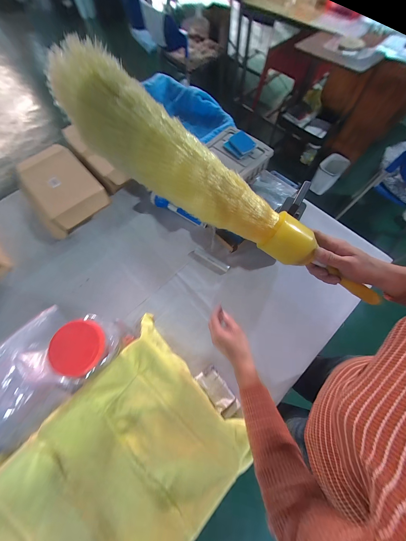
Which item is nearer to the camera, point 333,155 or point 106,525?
point 106,525

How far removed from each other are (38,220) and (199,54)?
2141mm

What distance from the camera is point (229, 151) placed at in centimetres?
66.3

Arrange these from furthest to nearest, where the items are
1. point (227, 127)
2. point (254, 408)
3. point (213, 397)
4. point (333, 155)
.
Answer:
point (333, 155) > point (227, 127) > point (213, 397) > point (254, 408)

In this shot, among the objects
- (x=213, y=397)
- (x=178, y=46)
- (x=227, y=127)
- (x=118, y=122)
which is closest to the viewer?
(x=118, y=122)

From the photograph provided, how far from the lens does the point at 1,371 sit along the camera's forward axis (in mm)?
528

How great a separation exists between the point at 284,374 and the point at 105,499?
1.539 ft

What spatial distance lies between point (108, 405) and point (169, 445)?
0.160 meters

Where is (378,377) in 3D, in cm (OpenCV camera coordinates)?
(19.1, 11.6, 20.3)

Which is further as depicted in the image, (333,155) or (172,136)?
(333,155)

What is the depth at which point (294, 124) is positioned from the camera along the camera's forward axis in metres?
1.623

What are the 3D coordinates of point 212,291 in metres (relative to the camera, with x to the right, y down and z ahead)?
(0.031, 0.070, 0.613)

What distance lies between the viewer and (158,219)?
712 mm

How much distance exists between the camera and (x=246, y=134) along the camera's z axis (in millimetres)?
680

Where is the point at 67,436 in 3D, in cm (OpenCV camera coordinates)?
(-29.4, 36.1, 40.6)

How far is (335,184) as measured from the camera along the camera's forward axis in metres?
1.899

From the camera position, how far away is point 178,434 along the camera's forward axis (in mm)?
388

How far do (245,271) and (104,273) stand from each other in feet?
1.574

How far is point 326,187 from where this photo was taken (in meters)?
1.848

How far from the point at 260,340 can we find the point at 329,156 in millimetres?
2000

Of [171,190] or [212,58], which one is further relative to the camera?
[212,58]

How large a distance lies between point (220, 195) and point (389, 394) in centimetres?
28.3

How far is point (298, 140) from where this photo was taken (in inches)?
75.73
